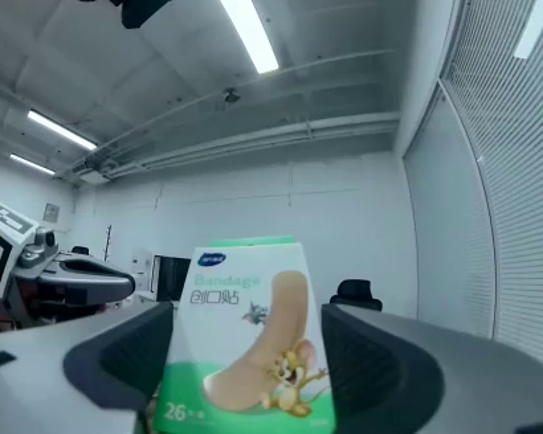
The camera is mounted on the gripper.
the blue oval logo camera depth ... 0.4 ft
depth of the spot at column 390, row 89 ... 6.3 ft
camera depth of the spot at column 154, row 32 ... 5.4 ft
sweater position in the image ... no sweater in view
